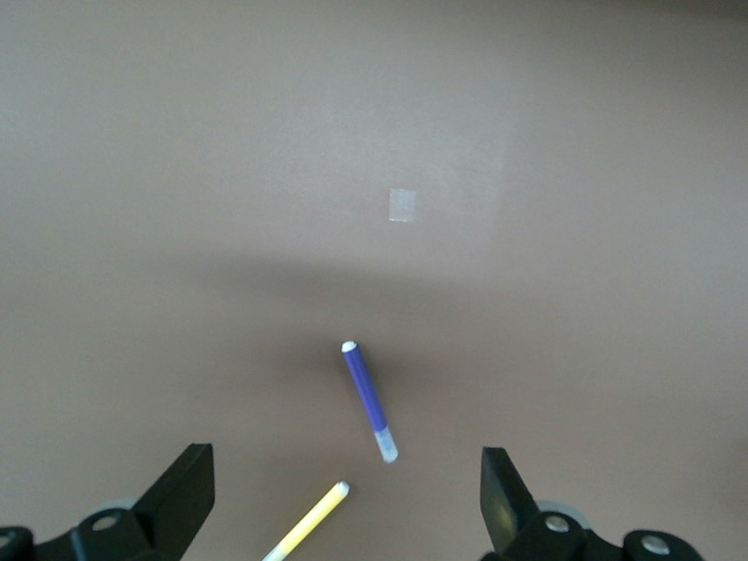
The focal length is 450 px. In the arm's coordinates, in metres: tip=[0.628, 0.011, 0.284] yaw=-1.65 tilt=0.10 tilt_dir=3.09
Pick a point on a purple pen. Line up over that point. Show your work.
Purple pen: pixel (352, 355)
Going straight down, the gripper lands at: (366, 295)
Error right in the picture ≈ -0.014 m
Error up in the picture ≈ -0.058 m
Picture right, in the arm's axes = (cos(yaw), sin(yaw)) = (cos(-1.65), sin(-1.65)) = (-0.079, -0.997)
Picture up, in the arm's axes = (-sin(yaw), cos(yaw)) = (0.997, -0.079)
Move = error right * picture right + error up * picture up = -0.014 * (-0.079, -0.997) + (-0.058) * (0.997, -0.079) = (-0.057, 0.019) m
New position = tip + move = (0.628, 0.011) + (-0.057, 0.019) = (0.571, 0.030) m
Distance to move = sqrt((-0.057)^2 + 0.019^2) = 0.060 m
Already lined up (within 0.02 m)? 0.060 >= 0.02, so no
